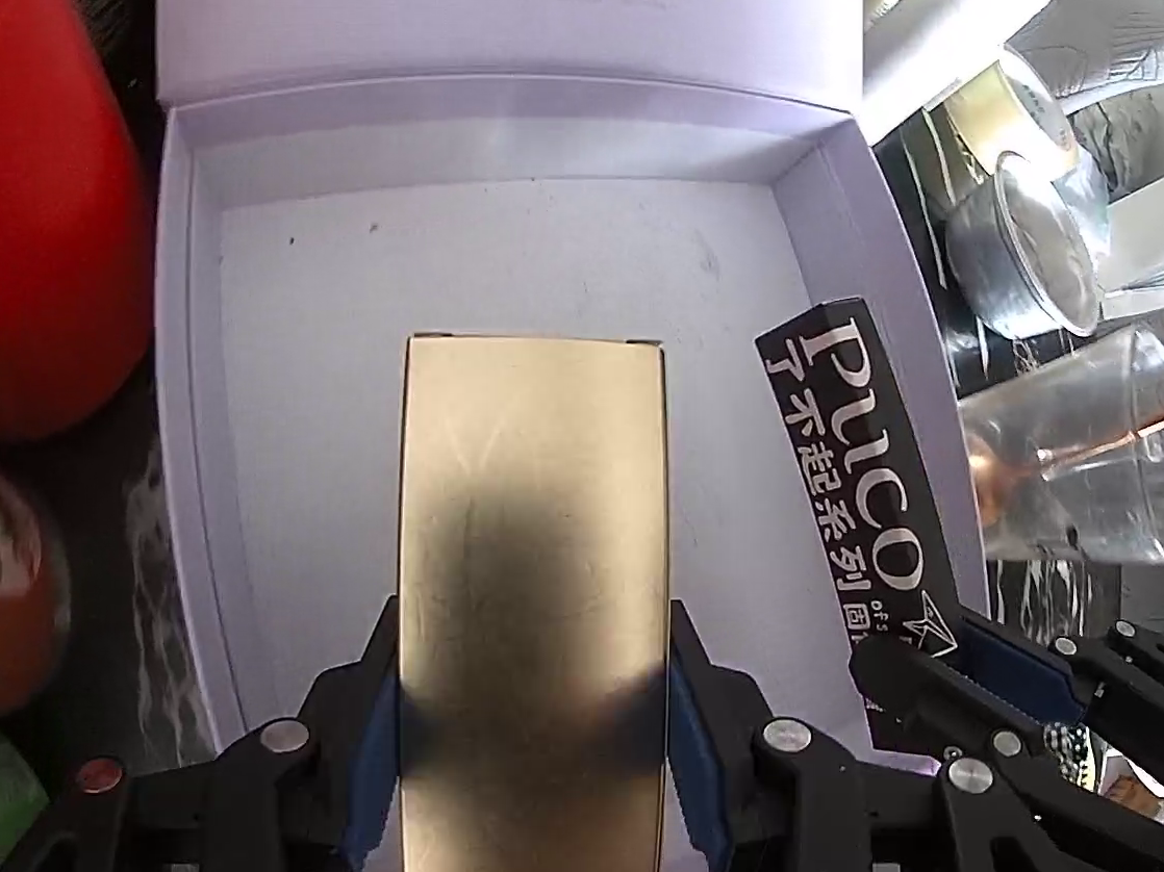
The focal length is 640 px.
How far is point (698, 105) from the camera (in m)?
0.175
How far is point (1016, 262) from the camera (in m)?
0.213
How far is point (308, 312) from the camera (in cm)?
18.2
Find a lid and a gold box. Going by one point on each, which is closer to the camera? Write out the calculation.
Lid: pixel (1042, 234), depth: about 25.3 cm
Gold box: pixel (533, 502), depth: about 10.0 cm
Compare the depths: 10.0 < 25.3
Closer to the camera: gold box
